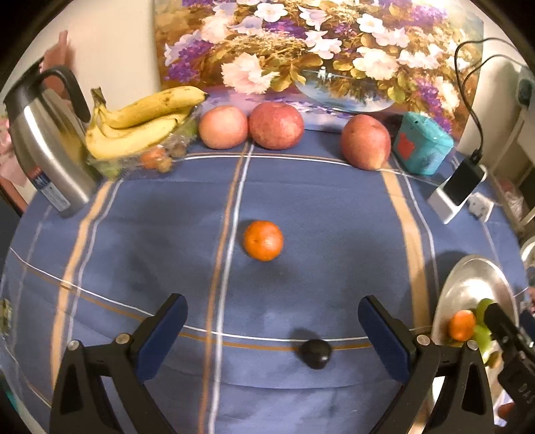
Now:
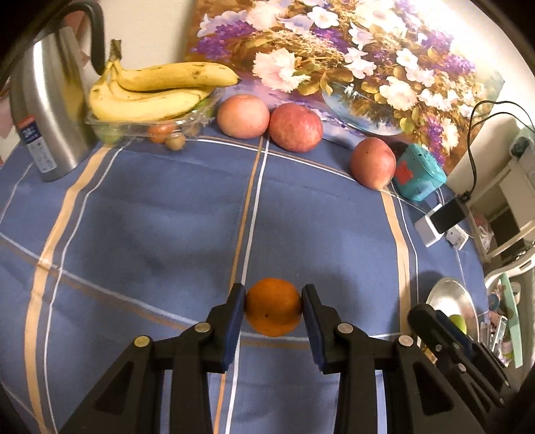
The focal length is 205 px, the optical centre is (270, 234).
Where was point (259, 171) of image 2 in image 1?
[241, 176]
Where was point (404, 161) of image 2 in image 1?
[403, 133]
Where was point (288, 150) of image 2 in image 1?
[272, 148]
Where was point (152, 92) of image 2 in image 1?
[137, 126]
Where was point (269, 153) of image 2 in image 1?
[252, 156]
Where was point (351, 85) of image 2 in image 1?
[323, 68]
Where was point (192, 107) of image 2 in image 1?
[170, 131]
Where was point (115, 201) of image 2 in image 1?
[118, 226]
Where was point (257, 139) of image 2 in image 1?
[241, 145]
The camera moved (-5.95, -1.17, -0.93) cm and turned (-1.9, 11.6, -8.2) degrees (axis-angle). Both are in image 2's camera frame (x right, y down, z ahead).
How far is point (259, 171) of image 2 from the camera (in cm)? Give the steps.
In image 1: (241, 176)
Lens distortion: small
Corrected for the turn = (241, 176) rotated by (1.9, -11.6, 8.2) degrees = (206, 159)
Disparity in x = 206 − 259 = -53 px
Pixels from centre = 206 − 270 = -64 px
Depth = (focal length × move right − pixels from centre × move ahead) ÷ disparity = (205 × (-5.95) − (-64) × (-0.93)) ÷ (-53) = (-1219.75 − 59.52) ÷ (-53) = -1279.27 ÷ (-53) = 24.1 cm
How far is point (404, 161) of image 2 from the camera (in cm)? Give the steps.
In image 1: (403, 133)
Lens distortion: too large to triangulate
Depth by eye ≈ 29.6 cm
